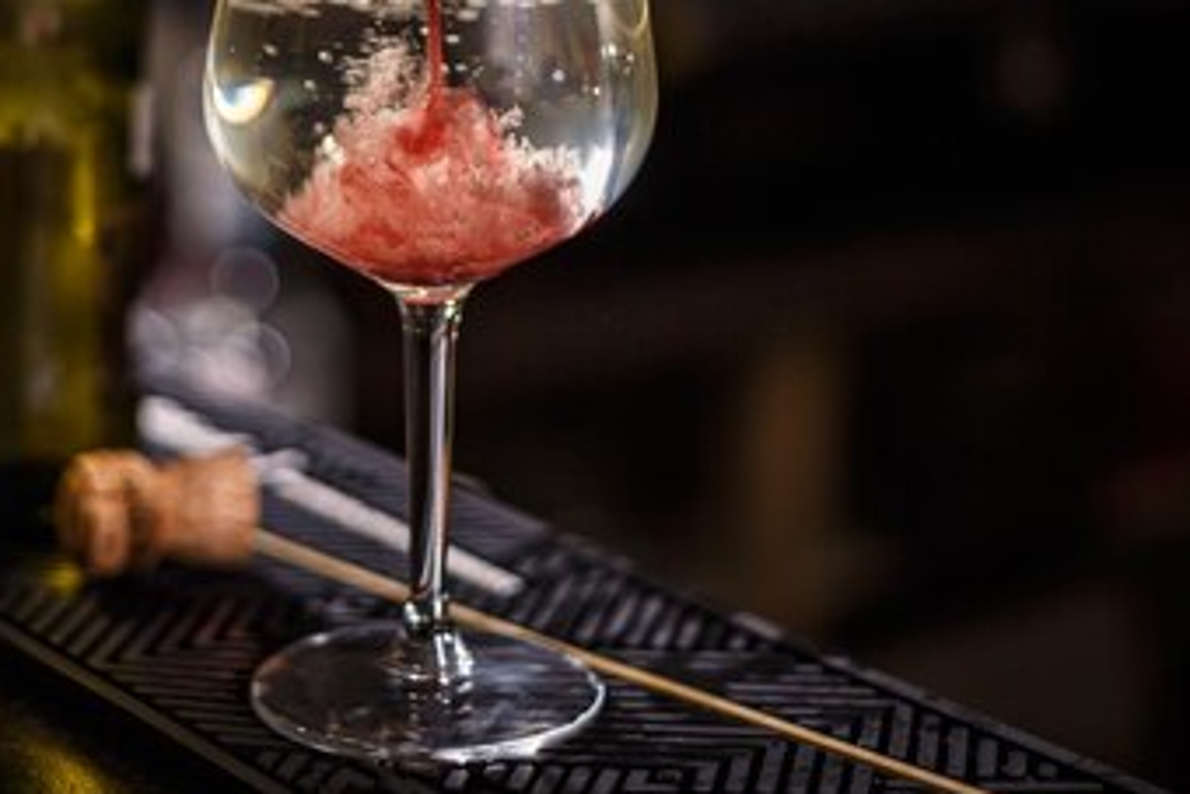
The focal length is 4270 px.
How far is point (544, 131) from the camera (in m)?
0.889
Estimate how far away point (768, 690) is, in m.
0.909
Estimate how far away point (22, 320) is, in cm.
102.3
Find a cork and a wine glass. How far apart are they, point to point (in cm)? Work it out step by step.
Cork: pixel (155, 508), depth ≈ 97.1 cm
Wine glass: pixel (428, 96), depth ≈ 88.2 cm
Gap in the image plane ≈ 11.5 cm
Depth gap = 97.1 − 88.2 = 8.9 cm
Distance = √(gap in the image plane² + depth gap²) = √(11.5² + 8.9²) = 14.5 cm
